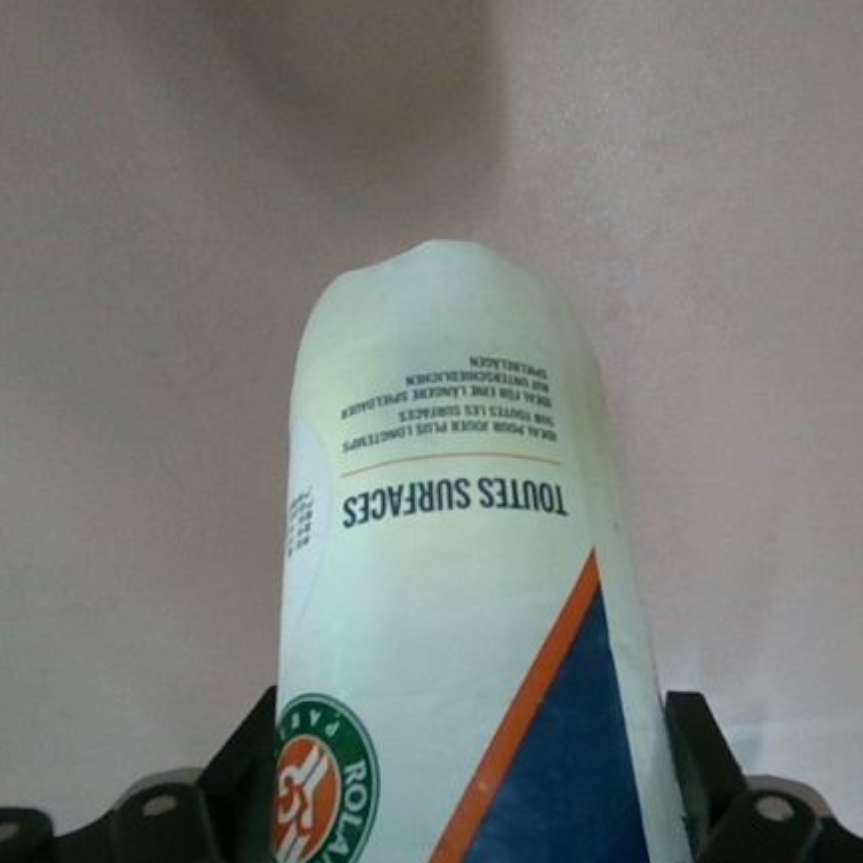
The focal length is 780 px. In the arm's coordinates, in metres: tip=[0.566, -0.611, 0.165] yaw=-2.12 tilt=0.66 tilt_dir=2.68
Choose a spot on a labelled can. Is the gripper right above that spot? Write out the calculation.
Labelled can: pixel (477, 774)
Going straight down, the gripper lands at: (472, 311)
Gap right in the image ≈ 0.001 m
Gap up in the image ≈ 0.051 m (measured in the arm's xy plane; from this camera angle, the point appears below the landing spot)
Image right, in the arm's axes = (cos(yaw), sin(yaw)) = (cos(-2.12), sin(-2.12)) = (-0.522, -0.853)
Image up, in the arm's axes = (-sin(yaw), cos(yaw)) = (0.853, -0.522)
Move = gap right × image right + gap up × image up = 0.001 × (-0.522, -0.853) + 0.051 × (0.853, -0.522) = (0.043, -0.027) m
Goal = tip + move = (0.566, -0.611) + (0.043, -0.027) = (0.609, -0.638) m
Length of the move = √(0.043² + (-0.027)²) = 0.051 m
Lined up (within 0.02 m)? 0.051 ≥ 0.02, so no
